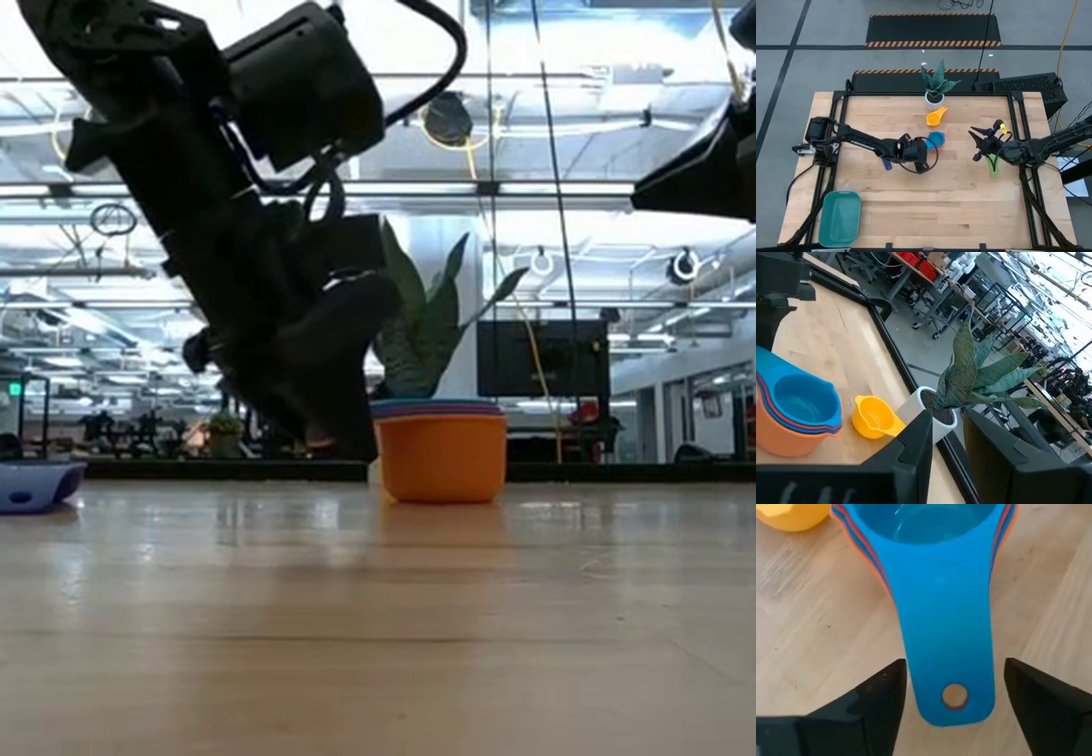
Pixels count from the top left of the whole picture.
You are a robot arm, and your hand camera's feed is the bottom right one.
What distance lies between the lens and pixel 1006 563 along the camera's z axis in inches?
6.07

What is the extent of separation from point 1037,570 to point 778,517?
0.179 metres

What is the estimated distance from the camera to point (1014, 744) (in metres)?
0.122

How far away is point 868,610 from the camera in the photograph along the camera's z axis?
6.16 inches

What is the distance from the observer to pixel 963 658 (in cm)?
9.0

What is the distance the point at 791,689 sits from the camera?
0.147 metres

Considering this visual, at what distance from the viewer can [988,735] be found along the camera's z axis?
0.411ft

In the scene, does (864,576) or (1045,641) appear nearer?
(1045,641)

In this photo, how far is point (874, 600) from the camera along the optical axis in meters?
0.158

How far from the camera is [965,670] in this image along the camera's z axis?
0.091 m

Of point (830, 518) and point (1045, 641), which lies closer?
point (1045, 641)

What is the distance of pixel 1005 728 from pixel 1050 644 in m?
0.058

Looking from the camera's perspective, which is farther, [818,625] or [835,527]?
[835,527]

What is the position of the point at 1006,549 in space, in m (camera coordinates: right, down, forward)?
(0.058, -0.057, 0.157)

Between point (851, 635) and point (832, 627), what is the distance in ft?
0.049

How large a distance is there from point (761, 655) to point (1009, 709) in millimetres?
164

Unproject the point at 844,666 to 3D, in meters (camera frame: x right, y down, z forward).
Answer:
(-0.051, 0.024, 0.147)

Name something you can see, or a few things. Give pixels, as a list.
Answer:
- blue handle (950,630)
